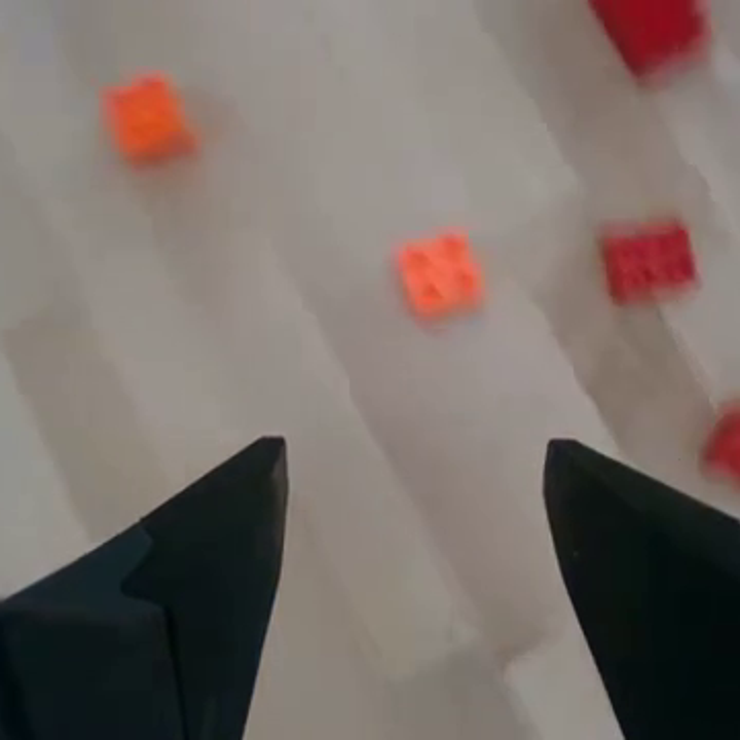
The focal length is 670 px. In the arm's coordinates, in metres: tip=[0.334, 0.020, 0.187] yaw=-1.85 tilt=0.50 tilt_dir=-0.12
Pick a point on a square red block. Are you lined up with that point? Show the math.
Square red block: pixel (648, 255)
Where the gripper would land: (406, 465)
Error right in the image ≈ 0.108 m
Error up in the image ≈ 0.092 m
Image right, in the arm's axes = (cos(yaw), sin(yaw)) = (cos(-1.85), sin(-1.85)) = (-0.276, -0.961)
Image up, in the arm's axes = (-sin(yaw), cos(yaw)) = (0.961, -0.276)
Move = error right · image right + error up · image up = 0.108 · (-0.276, -0.961) + 0.092 · (0.961, -0.276) = (0.059, -0.129) m
Target = tip + move = (0.334, 0.020) + (0.059, -0.129) = (0.393, -0.109) m
Length of the move = √(0.059² + (-0.129)²) = 0.142 m
Lined up (within 0.02 m)? 0.142 ≥ 0.02, so no
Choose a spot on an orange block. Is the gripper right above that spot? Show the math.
Orange block: pixel (438, 266)
Where the gripper would land: (406, 465)
Error right in the image ≈ 0.015 m
Error up in the image ≈ 0.088 m
Image right, in the arm's axes = (cos(yaw), sin(yaw)) = (cos(-1.85), sin(-1.85)) = (-0.276, -0.961)
Image up, in the arm's axes = (-sin(yaw), cos(yaw)) = (0.961, -0.276)
Move = error right · image right + error up · image up = 0.015 · (-0.276, -0.961) + 0.088 · (0.961, -0.276) = (0.080, -0.039) m
Target = tip + move = (0.334, 0.020) + (0.080, -0.039) = (0.414, -0.019) m
Length of the move = √(0.080² + (-0.039)²) = 0.089 m
Lined up (within 0.02 m)? 0.089 ≥ 0.02, so no
